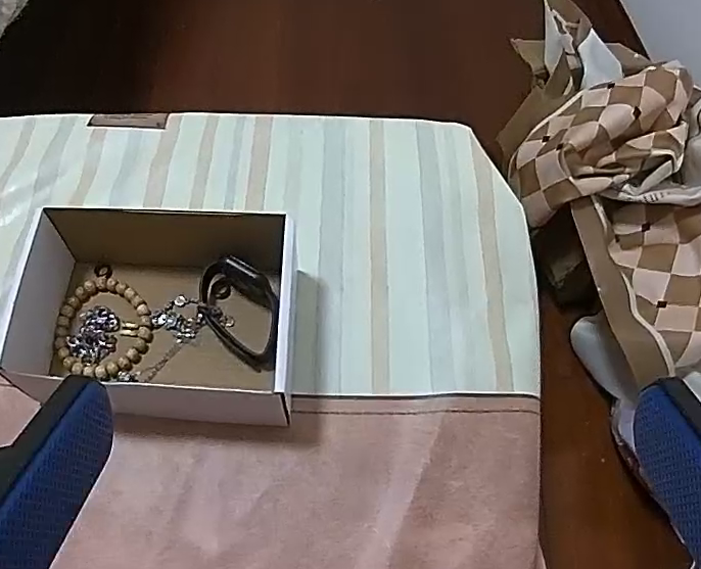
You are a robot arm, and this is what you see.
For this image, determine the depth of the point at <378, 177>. 48.8 centimetres
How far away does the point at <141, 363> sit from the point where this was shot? 41.0 centimetres
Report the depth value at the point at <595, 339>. 82.6 centimetres
